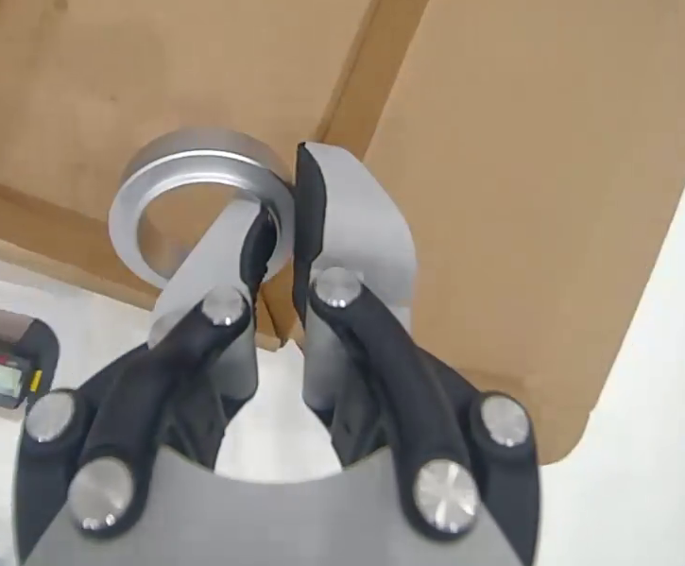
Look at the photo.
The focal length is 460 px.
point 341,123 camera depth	0.238 m
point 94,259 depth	0.195 m
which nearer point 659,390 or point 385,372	point 385,372
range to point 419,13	0.193 m
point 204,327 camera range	0.083 m
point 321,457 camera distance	0.318 m
